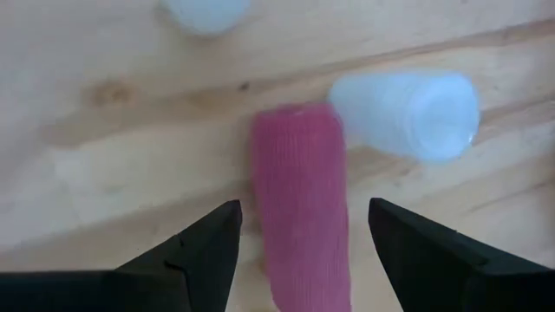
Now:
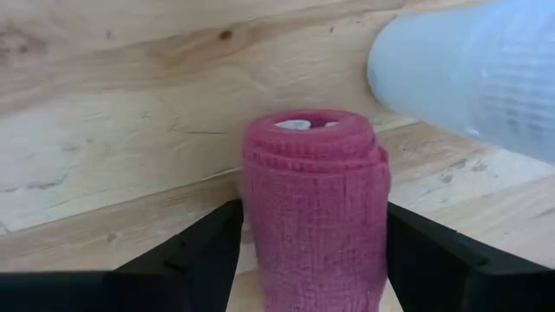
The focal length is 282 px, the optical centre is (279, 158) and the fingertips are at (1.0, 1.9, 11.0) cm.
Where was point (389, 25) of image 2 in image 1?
[339, 81]
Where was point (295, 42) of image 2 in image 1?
[287, 91]
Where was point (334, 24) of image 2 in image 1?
[310, 80]
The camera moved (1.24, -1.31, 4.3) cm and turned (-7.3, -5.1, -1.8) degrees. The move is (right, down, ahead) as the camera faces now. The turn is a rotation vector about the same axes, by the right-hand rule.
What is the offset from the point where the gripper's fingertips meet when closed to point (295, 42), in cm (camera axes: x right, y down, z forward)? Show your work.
In image 1: (287, 91)
Lens distortion: small
Without the rotation = (287, 91) rotated by (7.3, 5.1, 1.8) degrees = (316, 52)
Shift in x = 316 - 295 = 21 px
Pixels from centre = 316 - 279 = 37 px
Depth = (focal length · move right - pixels from centre · move ahead) / shift = (282 · 1.24 - 37 · 4.3) / 21 = (349.68 - 159.1) / 21 = 190.58 / 21 = 9.1 cm
Right of the camera = (x - centre x) · depth / focal length = (295 - 279) · 9.1 / 282 = 0.5 cm
Down from the camera = (y - centre y) · depth / focal length = (42 - 158) · 9.1 / 282 = -3.7 cm
From the fingertips = (right, down, depth) - fingertips = (0.5, -3.7, 9.1) - (1.0, 1.9, 11.0) = (-0.5, -5.6, -1.9) cm
Between the fingers? no
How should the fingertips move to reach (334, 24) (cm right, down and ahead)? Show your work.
In image 1: (310, 80)
Lens distortion: small
Without the rotation = (310, 80) rotated by (7.3, 5.1, 1.8) degrees = (341, 40)
Shift in y = 40 - 24 = 16 px
Pixels from centre = 40 - 158 = -118 px
Depth = (focal length · move down - pixels from centre · move ahead) / shift = (282 · (-1.31) - (-118) · 4.3) / 16 = (-369.42 - (-507.4)) / 16 = 137.98 / 16 = 8.6 cm
Right of the camera = (x - centre x) · depth / focal length = (334 - 279) · 8.6 / 282 = 1.7 cm
Down from the camera = (y - centre y) · depth / focal length = (24 - 158) · 8.6 / 282 = -4.1 cm
From the fingertips = (right, down, depth) - fingertips = (1.7, -4.1, 8.6) - (1.0, 1.9, 11.0) = (0.7, -6.0, -2.4) cm
Between the fingers? no
